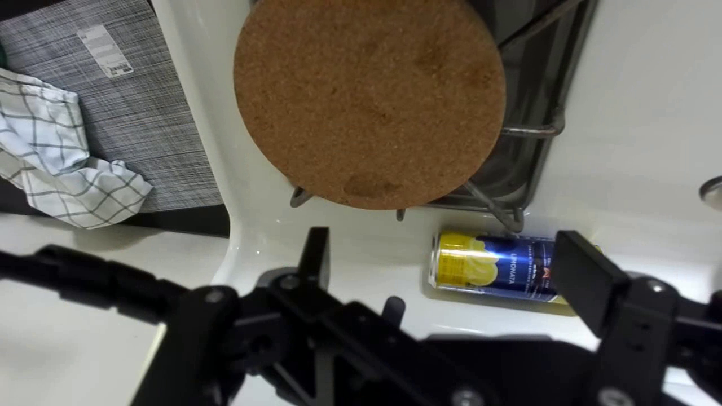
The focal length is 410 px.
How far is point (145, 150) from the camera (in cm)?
63.8
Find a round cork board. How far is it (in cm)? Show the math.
Position in the image: (369, 107)
Opposite edges: (237, 104), (505, 104)
Apparent size = 505 - 237 = 268 px
Actual size: about 18.3 cm
Depth = focal length * actual size / apparent size = 410 * 18.3 / 268 = 28.0 cm
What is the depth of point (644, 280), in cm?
12.1
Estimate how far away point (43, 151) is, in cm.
60.7
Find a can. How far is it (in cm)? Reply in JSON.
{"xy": [491, 266], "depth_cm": 36.9}
